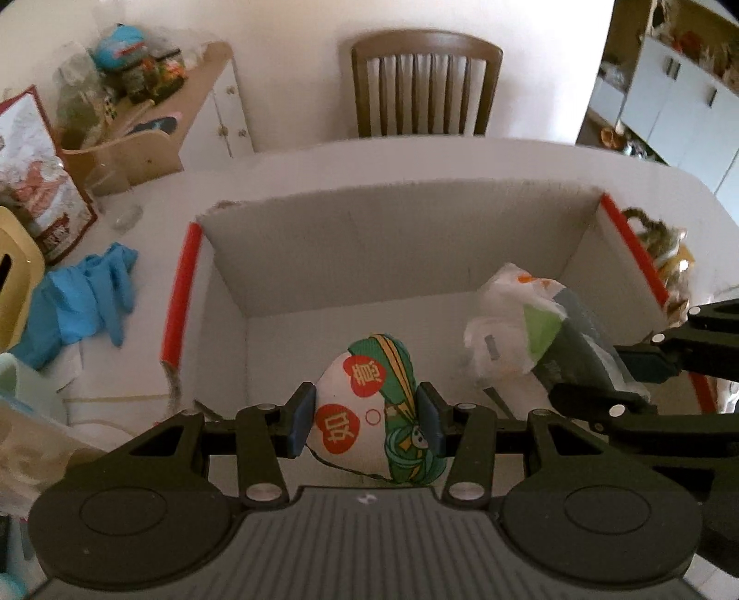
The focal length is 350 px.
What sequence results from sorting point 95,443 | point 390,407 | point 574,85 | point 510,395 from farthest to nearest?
point 574,85
point 95,443
point 510,395
point 390,407

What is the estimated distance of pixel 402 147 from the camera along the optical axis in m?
0.400

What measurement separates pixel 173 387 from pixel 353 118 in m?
1.075

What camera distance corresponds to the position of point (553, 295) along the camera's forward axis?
14.8 centimetres

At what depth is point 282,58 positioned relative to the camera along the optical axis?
781 mm

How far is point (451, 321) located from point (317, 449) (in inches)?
6.35

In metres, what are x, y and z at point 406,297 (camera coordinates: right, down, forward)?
(0.032, -0.008, 0.273)

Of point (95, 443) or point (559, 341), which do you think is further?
point (95, 443)

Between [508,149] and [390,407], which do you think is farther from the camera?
[508,149]

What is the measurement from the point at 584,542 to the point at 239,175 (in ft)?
1.444

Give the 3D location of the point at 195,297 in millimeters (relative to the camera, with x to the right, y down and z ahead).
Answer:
(-90, -5, 167)

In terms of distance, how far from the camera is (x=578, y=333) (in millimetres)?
136

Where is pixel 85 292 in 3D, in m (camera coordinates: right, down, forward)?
(-0.261, -0.014, 0.243)

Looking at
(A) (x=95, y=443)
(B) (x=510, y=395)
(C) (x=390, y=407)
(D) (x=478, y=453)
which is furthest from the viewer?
(A) (x=95, y=443)

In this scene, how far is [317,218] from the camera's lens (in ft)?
0.659

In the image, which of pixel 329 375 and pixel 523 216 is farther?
pixel 523 216

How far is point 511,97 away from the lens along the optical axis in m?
0.985

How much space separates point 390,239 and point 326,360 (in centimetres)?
9.8

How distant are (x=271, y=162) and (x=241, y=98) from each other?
0.697 meters

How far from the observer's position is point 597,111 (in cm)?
200.4

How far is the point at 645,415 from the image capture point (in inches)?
3.59

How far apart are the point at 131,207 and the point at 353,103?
841 millimetres

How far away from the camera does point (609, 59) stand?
174.3 centimetres
